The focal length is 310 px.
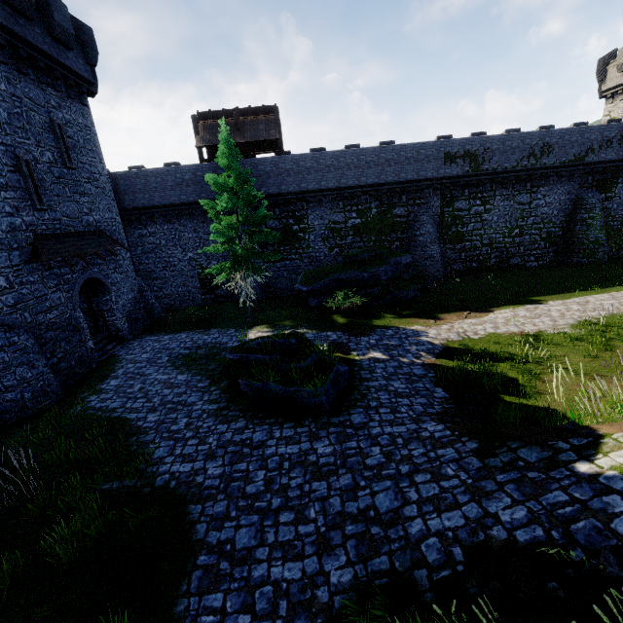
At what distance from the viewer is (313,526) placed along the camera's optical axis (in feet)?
19.7

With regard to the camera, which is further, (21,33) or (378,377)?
(21,33)

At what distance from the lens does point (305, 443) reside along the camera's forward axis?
8.09 meters

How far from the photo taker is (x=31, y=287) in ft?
41.8

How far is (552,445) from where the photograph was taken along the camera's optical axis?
5797 mm

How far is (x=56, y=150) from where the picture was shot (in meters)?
15.0

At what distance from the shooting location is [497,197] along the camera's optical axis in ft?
81.6

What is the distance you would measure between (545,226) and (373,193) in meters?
14.9

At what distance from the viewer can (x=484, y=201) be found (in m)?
24.9

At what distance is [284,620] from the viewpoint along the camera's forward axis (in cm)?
477

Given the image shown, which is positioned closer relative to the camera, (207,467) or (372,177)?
(207,467)

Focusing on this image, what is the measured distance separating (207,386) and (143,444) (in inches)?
131

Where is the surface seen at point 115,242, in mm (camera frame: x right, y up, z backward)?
(-11364, 3976, -18047)

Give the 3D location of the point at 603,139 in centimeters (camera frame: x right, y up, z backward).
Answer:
(2201, 1297, -2352)

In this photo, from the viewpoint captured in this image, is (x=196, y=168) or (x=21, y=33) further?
(x=196, y=168)

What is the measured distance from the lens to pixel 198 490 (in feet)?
23.8

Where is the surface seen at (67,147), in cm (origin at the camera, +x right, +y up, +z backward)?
(-1215, 817, -1552)

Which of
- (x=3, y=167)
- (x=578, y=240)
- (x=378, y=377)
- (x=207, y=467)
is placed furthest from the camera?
(x=578, y=240)

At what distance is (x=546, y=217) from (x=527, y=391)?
76.6ft

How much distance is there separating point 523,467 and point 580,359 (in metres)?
7.75

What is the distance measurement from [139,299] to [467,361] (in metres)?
19.9

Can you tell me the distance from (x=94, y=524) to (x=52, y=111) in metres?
18.1

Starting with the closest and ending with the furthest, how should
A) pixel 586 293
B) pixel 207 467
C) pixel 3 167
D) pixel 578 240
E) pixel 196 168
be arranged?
pixel 207 467 → pixel 3 167 → pixel 586 293 → pixel 196 168 → pixel 578 240
